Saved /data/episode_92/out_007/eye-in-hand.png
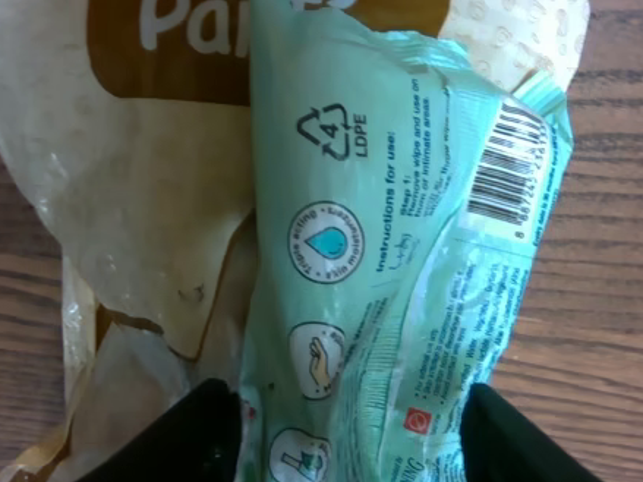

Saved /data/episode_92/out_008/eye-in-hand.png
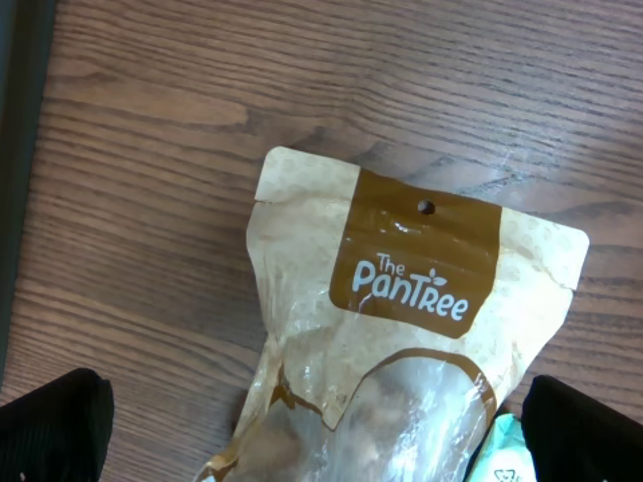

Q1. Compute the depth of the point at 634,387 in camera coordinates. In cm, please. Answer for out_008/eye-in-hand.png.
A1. 21.2 centimeters

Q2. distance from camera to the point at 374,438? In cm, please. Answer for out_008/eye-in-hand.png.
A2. 19.0 centimeters

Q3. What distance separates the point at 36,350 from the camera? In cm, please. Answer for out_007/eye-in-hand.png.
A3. 15.2 centimeters

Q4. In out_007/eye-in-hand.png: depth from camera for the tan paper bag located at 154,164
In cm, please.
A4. 12.2 centimeters

